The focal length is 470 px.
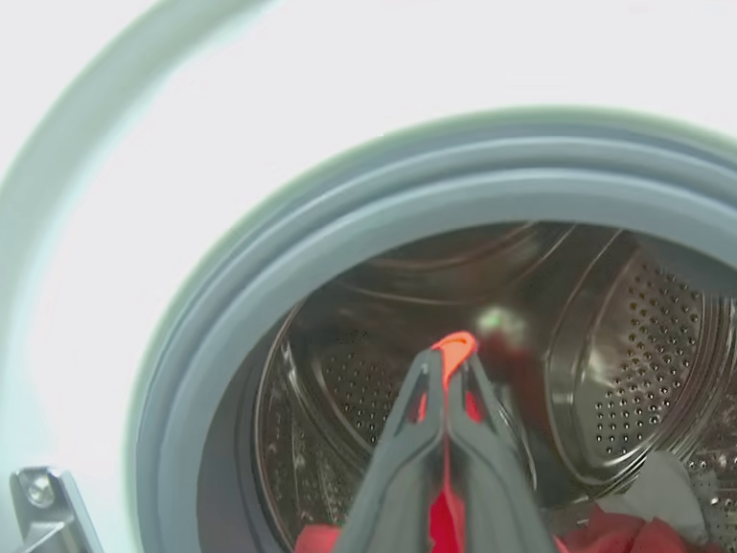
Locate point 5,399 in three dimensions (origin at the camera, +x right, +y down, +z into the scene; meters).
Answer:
(-0.154, 0.053, 0.215)

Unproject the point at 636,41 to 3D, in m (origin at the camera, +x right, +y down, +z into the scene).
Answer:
(0.080, -0.071, 0.133)

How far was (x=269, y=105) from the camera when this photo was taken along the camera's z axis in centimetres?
17.0

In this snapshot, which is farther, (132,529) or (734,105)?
(132,529)

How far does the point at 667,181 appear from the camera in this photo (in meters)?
0.137

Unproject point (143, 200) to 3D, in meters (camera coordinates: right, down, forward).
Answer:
(-0.083, -0.027, 0.191)

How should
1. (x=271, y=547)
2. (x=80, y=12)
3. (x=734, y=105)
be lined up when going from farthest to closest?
(x=271, y=547) > (x=80, y=12) > (x=734, y=105)

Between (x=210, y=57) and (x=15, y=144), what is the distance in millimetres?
76

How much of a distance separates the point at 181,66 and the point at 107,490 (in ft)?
0.591

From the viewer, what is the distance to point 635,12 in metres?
0.132

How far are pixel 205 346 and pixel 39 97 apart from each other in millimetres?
102

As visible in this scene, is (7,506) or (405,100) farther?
(7,506)

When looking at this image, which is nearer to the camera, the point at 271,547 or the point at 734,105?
the point at 734,105

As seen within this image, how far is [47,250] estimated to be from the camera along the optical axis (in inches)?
8.10

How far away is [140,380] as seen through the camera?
210 mm

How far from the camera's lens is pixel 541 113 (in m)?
0.144

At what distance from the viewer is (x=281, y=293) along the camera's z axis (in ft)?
0.590

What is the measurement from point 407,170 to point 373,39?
4.1cm

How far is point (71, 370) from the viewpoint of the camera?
21.5 cm

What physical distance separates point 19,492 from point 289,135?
0.641 ft

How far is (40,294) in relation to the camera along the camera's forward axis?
211 millimetres

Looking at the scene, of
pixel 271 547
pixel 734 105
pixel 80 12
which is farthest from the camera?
pixel 271 547

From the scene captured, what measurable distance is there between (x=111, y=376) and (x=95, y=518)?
0.068 meters
